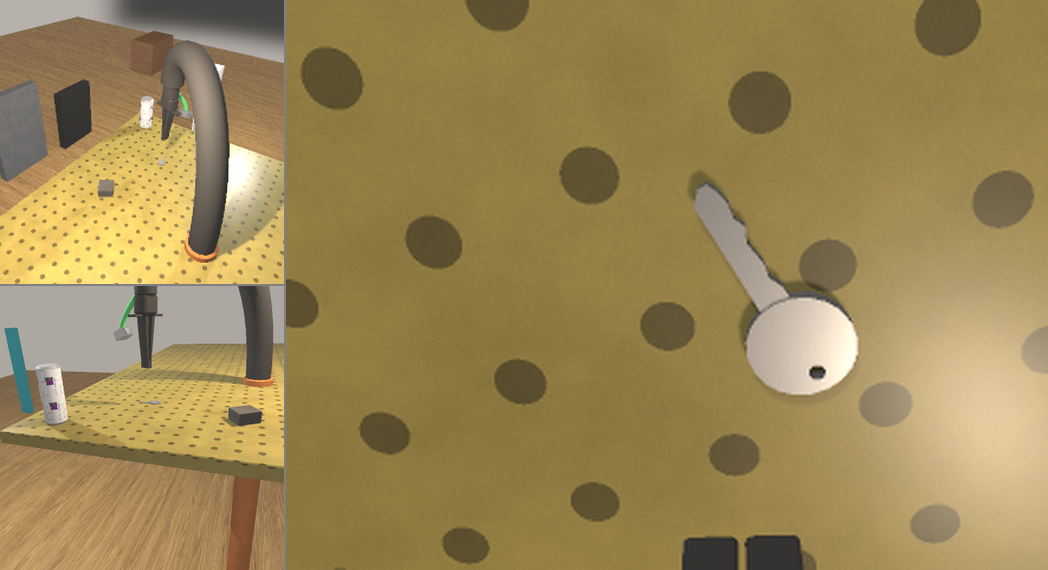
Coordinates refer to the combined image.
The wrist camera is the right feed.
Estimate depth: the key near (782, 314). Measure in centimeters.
18.1 cm or so.
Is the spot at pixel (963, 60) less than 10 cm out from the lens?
no
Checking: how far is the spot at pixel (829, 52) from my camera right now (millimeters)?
Somewhere near 159 mm.
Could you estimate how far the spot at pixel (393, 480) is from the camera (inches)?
It's 8.5 in away.
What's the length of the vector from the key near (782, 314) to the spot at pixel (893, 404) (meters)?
~0.039 m
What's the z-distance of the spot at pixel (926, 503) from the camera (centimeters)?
Close to 20.4 cm.
